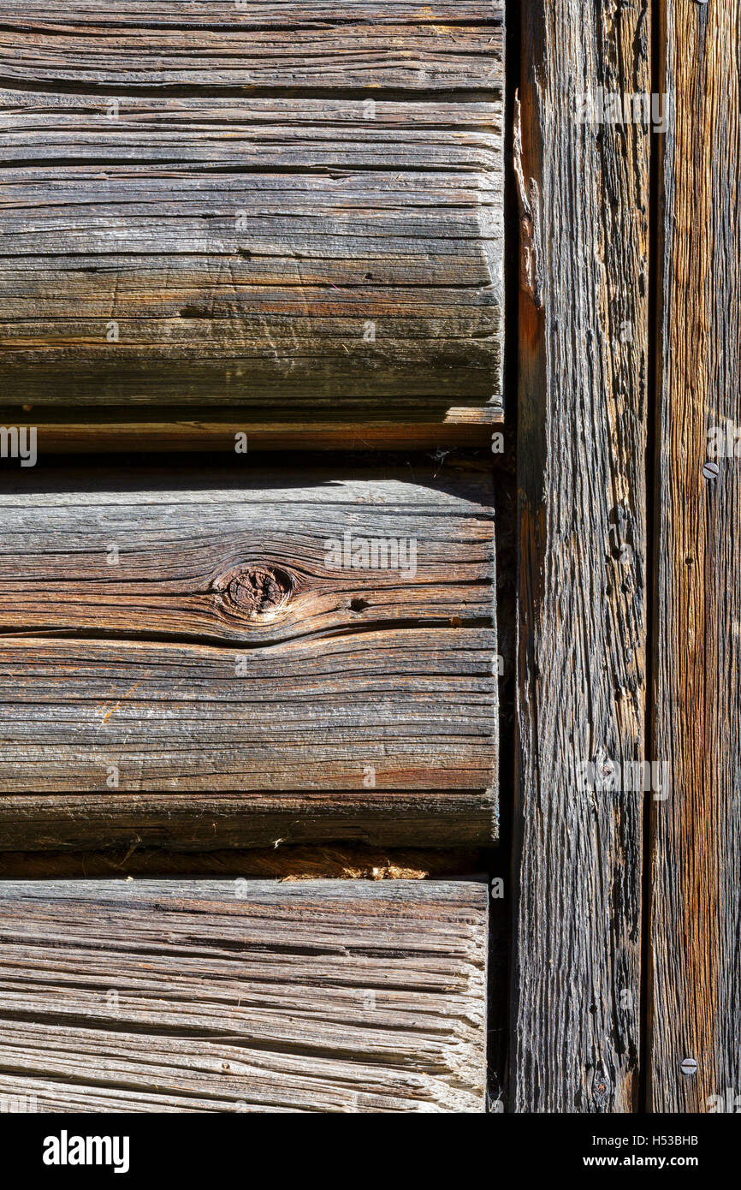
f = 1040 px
how wide the knot in wood at pixel column 256, row 591 is?
about 4.0 centimeters
Need depth of the knot in wood at pixel column 256, row 591 from the camera.
about 58.2 centimeters
